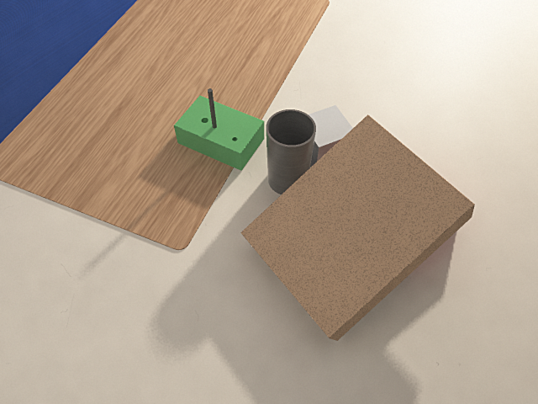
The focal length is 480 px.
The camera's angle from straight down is 34 degrees.
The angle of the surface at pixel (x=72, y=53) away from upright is 0 degrees.
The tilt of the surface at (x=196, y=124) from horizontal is 0 degrees.
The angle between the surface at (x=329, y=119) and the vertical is 90 degrees.
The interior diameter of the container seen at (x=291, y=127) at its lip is 1.8in.
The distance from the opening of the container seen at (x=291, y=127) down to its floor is 3.3in.
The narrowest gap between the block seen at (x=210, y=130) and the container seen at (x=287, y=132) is 1.1in.
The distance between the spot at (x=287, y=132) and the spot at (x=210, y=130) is 3.6in.
